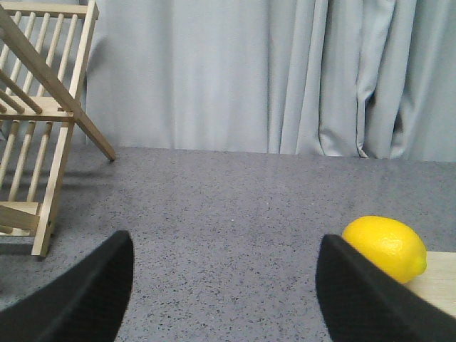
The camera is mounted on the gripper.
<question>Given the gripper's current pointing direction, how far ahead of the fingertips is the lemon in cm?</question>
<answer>around 20.0 cm</answer>
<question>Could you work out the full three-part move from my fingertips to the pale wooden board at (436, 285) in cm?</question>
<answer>22.5 cm right, 19.0 cm down, 20.6 cm forward</answer>
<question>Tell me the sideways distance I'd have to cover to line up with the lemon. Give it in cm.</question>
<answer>16.1 cm right</answer>
